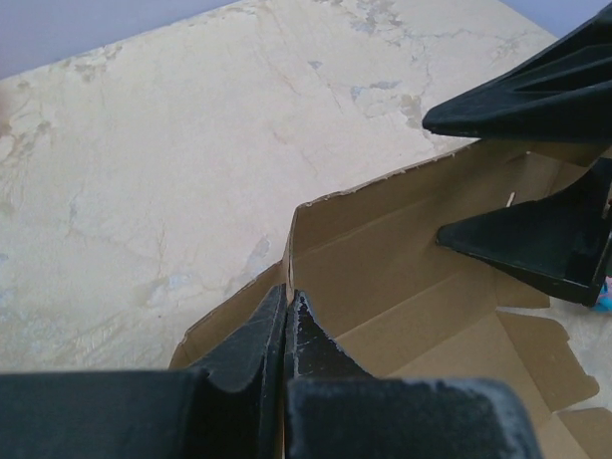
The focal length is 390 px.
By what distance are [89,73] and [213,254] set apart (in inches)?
12.05

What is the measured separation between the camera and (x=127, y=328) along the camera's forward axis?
321mm

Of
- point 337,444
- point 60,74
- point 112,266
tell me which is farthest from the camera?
point 60,74

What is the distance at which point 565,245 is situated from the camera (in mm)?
185

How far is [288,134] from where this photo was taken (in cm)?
43.8

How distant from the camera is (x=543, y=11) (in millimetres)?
602

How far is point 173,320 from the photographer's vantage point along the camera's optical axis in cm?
32.6

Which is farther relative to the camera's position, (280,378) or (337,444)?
(280,378)

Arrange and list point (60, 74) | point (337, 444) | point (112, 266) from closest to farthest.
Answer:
point (337, 444) → point (112, 266) → point (60, 74)

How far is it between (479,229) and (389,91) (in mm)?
319

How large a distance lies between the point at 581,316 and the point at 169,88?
49.8 centimetres

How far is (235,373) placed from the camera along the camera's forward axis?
0.07m

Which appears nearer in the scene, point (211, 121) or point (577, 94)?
point (577, 94)

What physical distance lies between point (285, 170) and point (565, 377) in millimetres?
302

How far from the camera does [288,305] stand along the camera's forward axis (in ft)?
0.41

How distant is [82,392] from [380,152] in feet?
1.38

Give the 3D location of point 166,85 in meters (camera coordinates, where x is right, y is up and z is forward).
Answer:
(-0.169, 0.175, 0.472)

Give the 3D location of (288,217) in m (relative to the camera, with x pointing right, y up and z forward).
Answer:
(-0.017, 0.012, 0.382)

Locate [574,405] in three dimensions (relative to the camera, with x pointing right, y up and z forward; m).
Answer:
(0.195, -0.128, 0.275)

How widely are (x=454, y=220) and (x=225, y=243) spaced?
217 mm

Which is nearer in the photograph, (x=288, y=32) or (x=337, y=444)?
(x=337, y=444)

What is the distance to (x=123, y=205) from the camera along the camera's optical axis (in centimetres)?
38.2

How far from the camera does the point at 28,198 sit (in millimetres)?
382
